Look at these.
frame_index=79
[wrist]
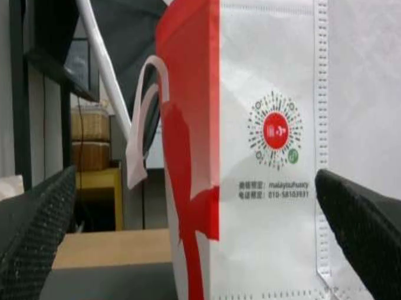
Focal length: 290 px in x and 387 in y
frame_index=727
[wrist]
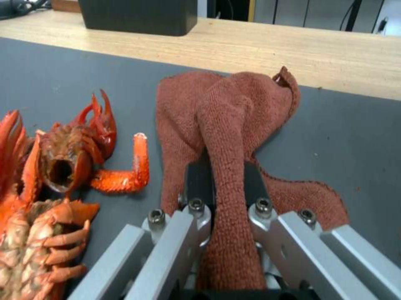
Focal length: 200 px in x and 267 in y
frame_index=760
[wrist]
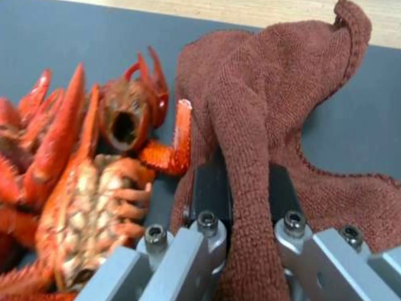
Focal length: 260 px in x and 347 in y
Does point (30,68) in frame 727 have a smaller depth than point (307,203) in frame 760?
no
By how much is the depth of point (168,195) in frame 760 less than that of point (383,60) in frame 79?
0.117 meters
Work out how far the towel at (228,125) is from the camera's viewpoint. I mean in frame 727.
~0.123 meters
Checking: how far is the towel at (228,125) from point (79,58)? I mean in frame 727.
~0.295 meters
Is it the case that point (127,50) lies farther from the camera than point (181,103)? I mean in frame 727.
yes
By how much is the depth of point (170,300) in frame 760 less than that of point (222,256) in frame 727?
0.022 meters
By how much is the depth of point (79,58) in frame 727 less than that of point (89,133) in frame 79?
1.990 meters
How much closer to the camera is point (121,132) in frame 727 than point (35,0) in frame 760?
0.206 meters
